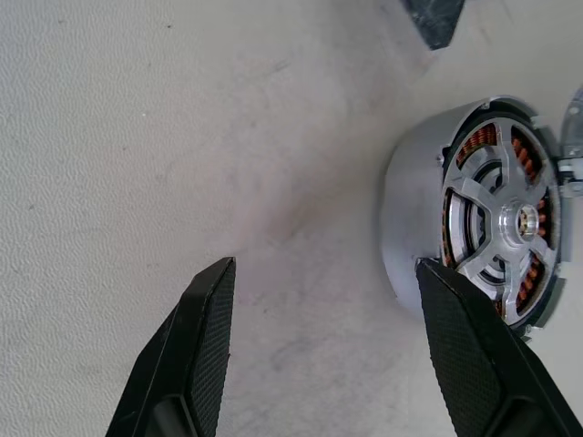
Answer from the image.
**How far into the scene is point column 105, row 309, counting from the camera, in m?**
0.103

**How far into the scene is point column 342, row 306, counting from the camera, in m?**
0.141

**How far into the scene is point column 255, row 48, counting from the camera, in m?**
0.123

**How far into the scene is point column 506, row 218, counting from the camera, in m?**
0.135

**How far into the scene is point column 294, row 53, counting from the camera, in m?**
0.129

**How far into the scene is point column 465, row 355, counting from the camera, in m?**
0.073

